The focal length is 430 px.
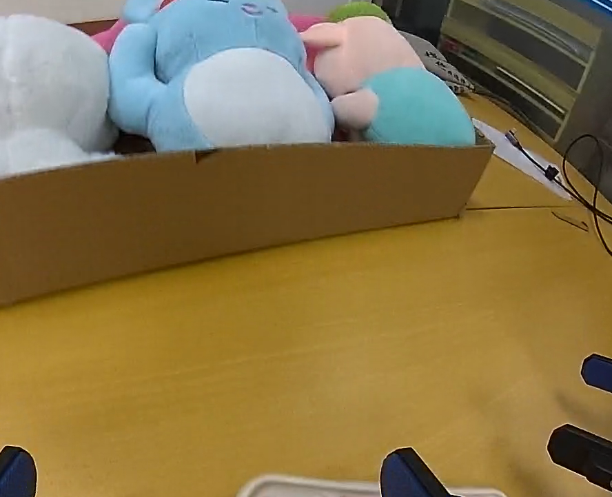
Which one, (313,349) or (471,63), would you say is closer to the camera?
(313,349)

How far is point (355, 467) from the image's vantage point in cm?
18.4

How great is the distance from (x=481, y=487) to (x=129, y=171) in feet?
0.79

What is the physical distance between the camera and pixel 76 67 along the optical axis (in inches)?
7.95

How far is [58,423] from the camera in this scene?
0.16 meters

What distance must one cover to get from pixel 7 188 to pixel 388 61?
297 millimetres

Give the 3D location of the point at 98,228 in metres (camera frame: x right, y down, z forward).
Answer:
(-0.102, -0.013, 0.194)

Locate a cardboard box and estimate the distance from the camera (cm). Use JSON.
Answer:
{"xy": [174, 218], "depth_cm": 21.8}

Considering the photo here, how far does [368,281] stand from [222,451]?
0.15 metres

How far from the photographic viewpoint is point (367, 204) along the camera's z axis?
300 millimetres

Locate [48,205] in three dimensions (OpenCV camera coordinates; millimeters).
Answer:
(-116, -25, 169)

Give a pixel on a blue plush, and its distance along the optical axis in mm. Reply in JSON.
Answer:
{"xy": [222, 73], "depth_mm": 238}

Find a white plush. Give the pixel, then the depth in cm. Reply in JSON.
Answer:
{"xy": [1, 100], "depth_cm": 16.9}

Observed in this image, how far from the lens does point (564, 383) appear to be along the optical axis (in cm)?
26.8

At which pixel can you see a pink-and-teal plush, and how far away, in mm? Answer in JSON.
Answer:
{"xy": [394, 94], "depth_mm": 320}

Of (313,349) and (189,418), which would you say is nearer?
(189,418)

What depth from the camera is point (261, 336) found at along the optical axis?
22.9cm

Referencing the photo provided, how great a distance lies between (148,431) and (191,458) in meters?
0.02

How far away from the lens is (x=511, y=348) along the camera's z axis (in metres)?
0.28

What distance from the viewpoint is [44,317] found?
0.655 ft

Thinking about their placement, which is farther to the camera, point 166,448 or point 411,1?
point 411,1
